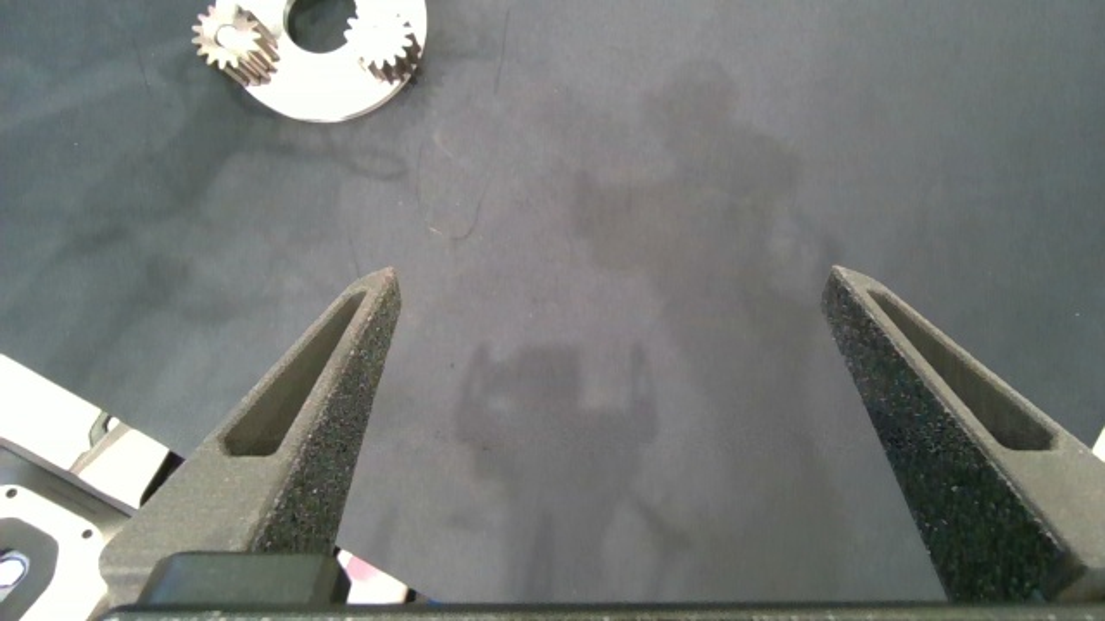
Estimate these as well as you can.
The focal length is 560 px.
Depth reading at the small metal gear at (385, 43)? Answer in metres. 0.352
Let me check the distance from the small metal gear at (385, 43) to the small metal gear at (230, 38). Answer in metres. 0.097
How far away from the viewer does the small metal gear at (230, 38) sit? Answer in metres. 0.349
